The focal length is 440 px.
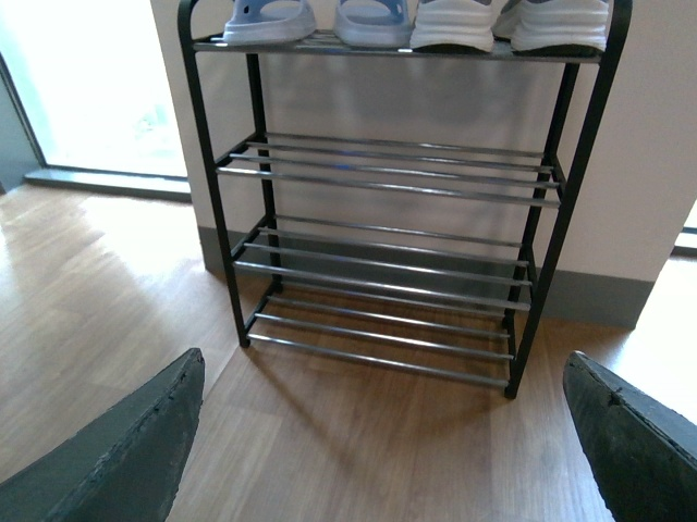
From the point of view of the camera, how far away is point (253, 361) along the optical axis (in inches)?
31.71

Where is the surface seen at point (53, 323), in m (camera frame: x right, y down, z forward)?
(-0.636, 0.124, 0.926)

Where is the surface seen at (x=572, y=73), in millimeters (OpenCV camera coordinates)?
(310, -269, 597)

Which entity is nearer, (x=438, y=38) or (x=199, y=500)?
(x=438, y=38)

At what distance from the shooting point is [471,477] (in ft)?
2.02

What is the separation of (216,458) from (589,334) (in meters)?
0.71

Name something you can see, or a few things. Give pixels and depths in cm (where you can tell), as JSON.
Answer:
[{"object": "pale blue slides", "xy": [285, 29], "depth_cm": 53.6}, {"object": "shoe rack", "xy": [398, 185]}]

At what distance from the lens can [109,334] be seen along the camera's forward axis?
2.929ft

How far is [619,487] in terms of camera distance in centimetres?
8.1

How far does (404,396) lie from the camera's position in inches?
29.07

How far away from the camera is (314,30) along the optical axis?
590 mm

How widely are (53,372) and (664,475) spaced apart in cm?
96.9

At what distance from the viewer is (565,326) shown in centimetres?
86.0

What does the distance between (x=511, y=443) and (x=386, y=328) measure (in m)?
0.31

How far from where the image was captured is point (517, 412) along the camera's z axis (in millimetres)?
703

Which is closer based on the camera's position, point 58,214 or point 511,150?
point 511,150

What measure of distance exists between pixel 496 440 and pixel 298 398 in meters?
0.32

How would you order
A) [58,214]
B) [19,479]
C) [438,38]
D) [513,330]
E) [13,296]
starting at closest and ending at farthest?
[19,479] < [438,38] < [513,330] < [13,296] < [58,214]
